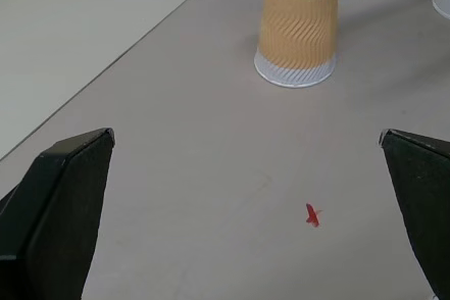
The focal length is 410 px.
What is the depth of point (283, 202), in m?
0.257
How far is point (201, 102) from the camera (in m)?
0.326
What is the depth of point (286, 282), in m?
0.222
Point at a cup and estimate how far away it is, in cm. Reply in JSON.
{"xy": [295, 57], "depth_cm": 31.2}
